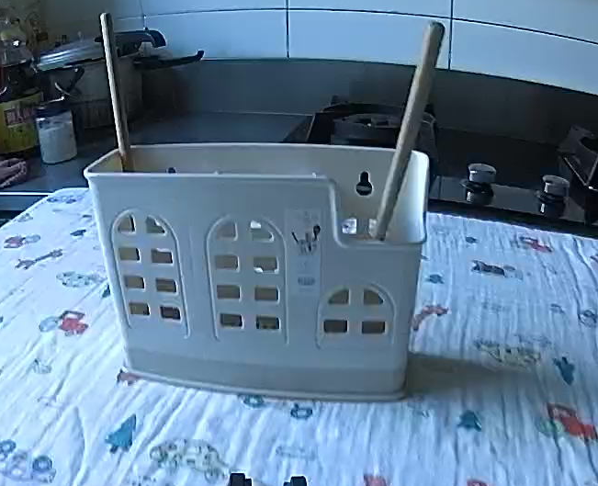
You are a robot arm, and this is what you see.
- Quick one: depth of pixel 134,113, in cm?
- 113.8cm
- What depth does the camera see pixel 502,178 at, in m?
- 0.819m
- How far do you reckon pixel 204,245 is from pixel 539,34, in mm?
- 969mm
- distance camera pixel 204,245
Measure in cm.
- 31.2cm
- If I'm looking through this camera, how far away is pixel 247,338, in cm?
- 33.4cm
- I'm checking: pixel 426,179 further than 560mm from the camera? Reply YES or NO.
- NO
